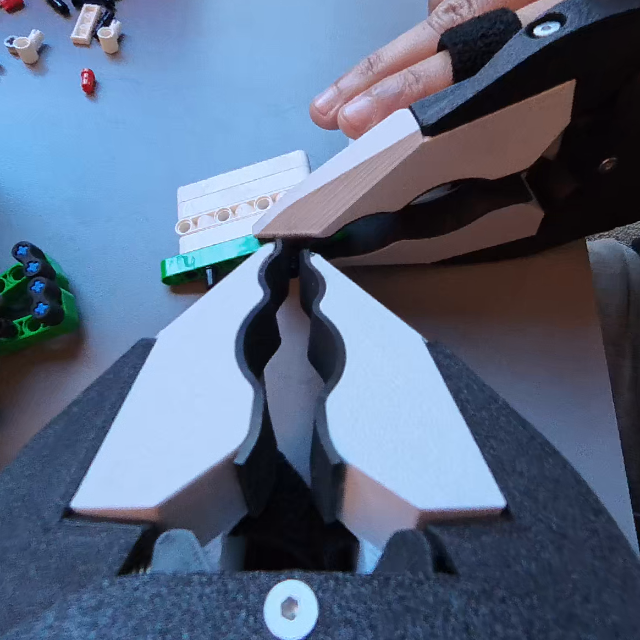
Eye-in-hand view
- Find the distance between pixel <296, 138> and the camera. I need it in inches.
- 7.7in
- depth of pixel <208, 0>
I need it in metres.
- 0.220m
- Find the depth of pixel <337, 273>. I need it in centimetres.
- 12.0cm
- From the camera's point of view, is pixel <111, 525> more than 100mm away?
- Nope
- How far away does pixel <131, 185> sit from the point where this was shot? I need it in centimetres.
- 18.0cm
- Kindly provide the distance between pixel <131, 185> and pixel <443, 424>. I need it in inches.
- 6.3in
